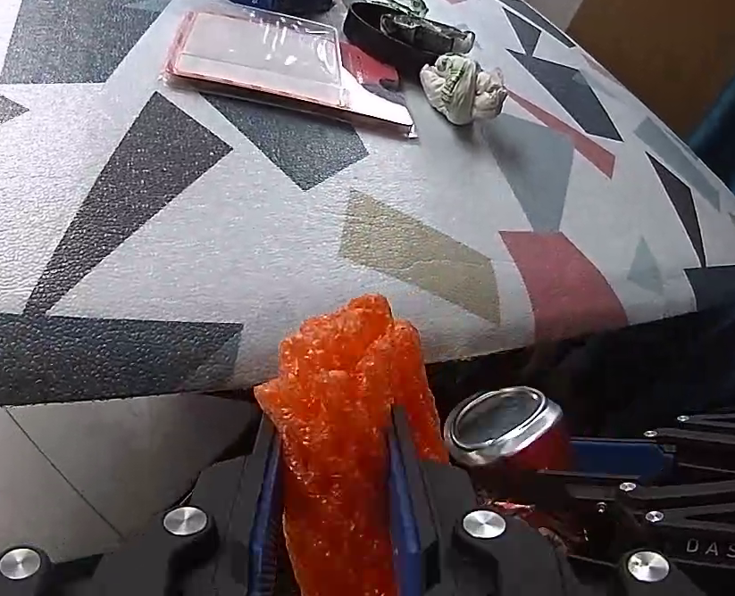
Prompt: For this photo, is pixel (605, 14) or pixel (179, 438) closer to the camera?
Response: The nearer one is pixel (179, 438).

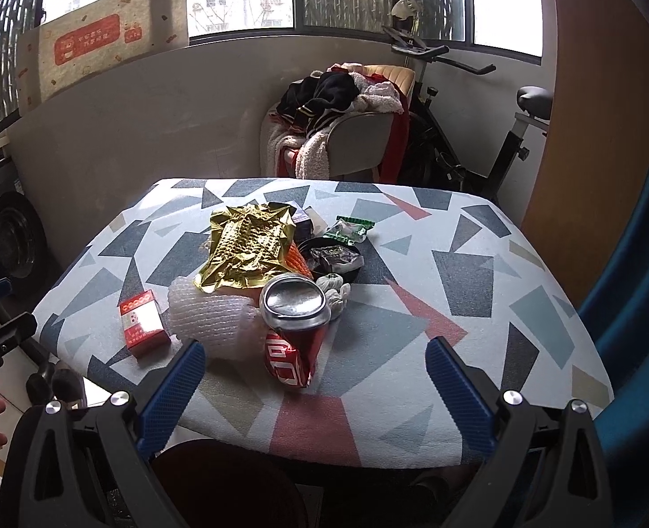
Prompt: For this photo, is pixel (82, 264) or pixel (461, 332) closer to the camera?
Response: The nearer one is pixel (461, 332).

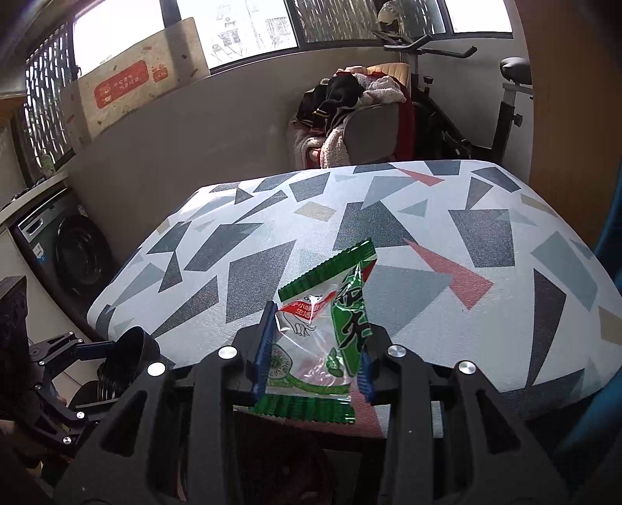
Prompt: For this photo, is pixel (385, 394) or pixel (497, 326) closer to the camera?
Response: The nearer one is pixel (385, 394).

